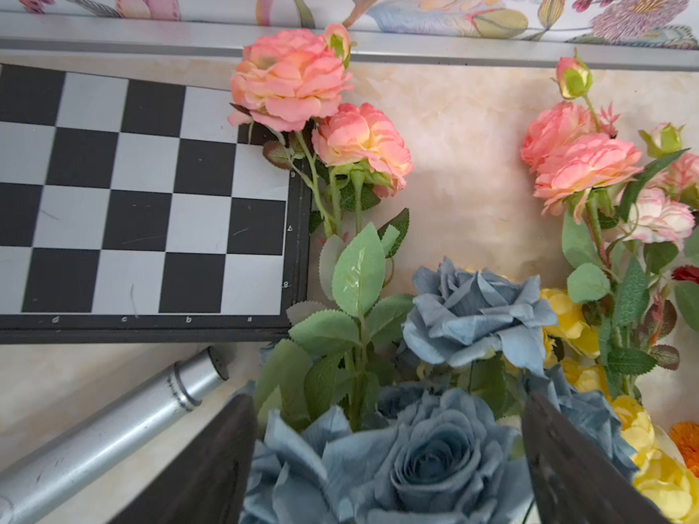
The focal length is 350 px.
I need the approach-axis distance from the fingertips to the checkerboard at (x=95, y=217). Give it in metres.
0.130 meters.
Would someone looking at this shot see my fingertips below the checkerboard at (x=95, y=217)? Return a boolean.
True.
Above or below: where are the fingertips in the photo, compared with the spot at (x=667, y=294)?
Below.
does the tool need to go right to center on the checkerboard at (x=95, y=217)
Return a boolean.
false
